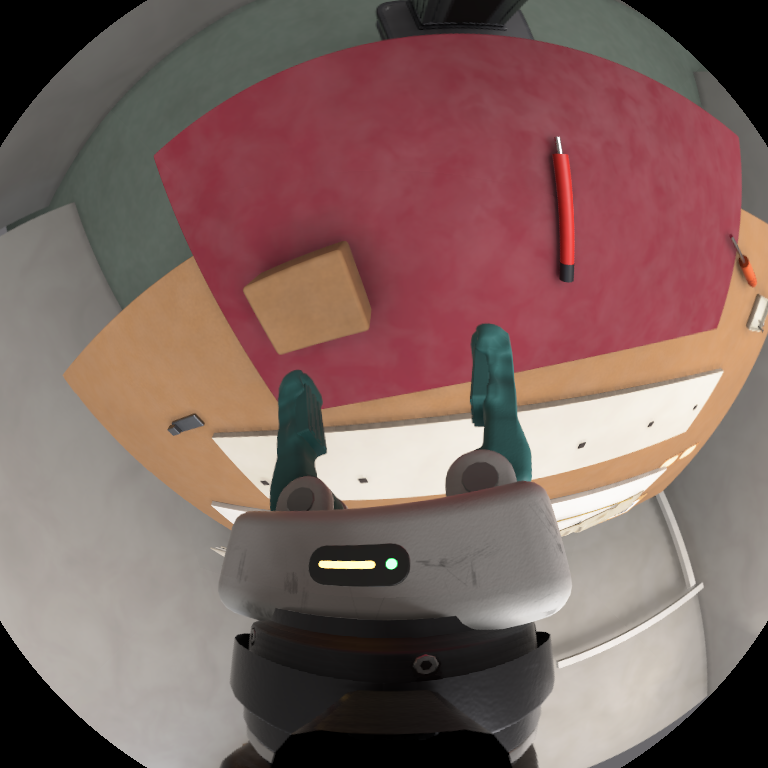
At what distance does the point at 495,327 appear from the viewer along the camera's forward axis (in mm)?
100

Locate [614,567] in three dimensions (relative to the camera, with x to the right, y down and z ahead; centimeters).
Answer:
(161.2, 128.3, 109.3)

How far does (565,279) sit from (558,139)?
0.15 meters

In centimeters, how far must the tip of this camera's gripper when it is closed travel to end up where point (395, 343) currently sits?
18.7

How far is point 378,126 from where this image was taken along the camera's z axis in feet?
0.52

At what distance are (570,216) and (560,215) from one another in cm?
1.1

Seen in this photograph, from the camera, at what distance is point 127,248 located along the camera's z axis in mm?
765

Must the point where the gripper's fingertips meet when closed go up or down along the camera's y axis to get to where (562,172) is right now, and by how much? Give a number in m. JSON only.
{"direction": "up", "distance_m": 0.185}

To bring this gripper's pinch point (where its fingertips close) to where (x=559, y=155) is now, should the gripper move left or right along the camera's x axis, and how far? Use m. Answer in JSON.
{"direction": "right", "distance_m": 0.155}

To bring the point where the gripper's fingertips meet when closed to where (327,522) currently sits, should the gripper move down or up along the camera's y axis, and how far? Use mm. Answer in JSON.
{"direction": "down", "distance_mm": 36}

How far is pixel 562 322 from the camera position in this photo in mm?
277

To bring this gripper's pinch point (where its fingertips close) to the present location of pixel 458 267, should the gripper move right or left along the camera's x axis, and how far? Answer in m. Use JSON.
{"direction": "right", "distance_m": 0.070}

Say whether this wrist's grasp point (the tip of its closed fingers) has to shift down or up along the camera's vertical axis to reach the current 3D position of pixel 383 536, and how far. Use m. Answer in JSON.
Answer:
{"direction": "down", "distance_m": 0.036}

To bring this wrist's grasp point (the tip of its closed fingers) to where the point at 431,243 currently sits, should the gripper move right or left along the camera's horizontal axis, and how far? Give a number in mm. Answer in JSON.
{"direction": "right", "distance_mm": 42}

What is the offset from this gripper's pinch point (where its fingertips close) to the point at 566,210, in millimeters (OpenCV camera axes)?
(170, -156, 57)

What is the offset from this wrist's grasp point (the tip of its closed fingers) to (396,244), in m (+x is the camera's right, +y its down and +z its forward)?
(0.009, -0.122, 0.109)

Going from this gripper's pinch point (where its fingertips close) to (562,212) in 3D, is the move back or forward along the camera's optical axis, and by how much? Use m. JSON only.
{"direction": "forward", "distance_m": 0.062}

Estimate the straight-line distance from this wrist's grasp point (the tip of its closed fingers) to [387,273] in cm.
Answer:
16.3

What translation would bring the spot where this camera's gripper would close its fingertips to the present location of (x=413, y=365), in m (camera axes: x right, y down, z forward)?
(0.032, -0.014, 0.203)
